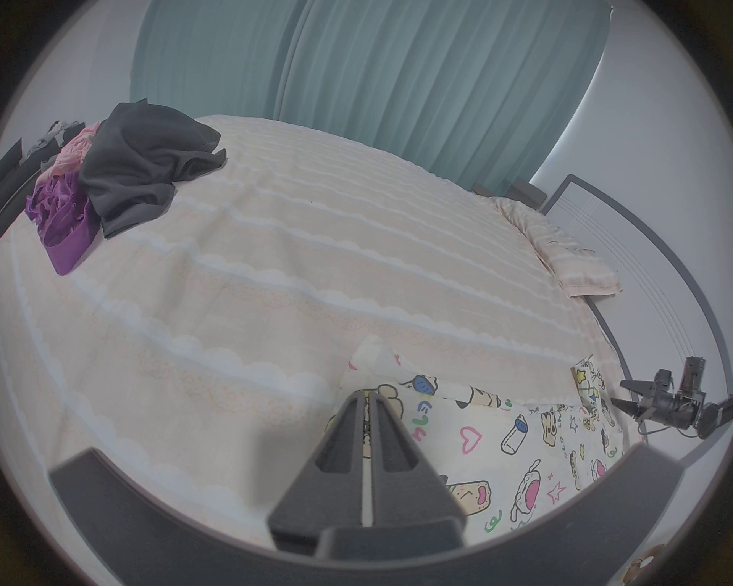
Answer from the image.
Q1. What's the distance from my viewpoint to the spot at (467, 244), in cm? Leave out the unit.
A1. 36.0

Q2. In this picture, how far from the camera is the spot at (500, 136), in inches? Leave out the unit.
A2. 35.3

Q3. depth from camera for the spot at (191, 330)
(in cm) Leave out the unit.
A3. 10.6

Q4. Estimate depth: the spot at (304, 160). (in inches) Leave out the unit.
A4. 15.2

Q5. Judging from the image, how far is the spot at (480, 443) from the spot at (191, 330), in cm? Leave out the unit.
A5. 21.4

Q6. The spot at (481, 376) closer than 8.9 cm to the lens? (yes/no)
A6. no

